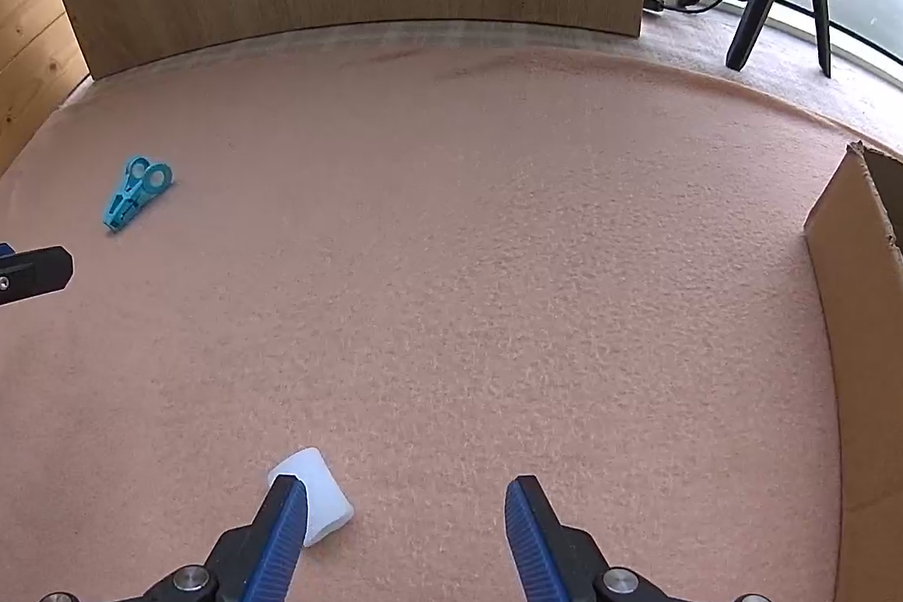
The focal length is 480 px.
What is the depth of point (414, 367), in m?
0.183
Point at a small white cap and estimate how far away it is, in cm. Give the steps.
Position in the image: (321, 493)
Edges: (287, 457), (332, 532)
Apparent span = sqrt((332 - 287)^2 + (532 - 457)^2) = 87 px
Real span: about 3.0 cm
Distance from the camera = focal length * real span / apparent span = 480 * 3.0 / 87 = 16.6 cm
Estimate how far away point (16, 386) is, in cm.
21.5
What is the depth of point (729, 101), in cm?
22.8
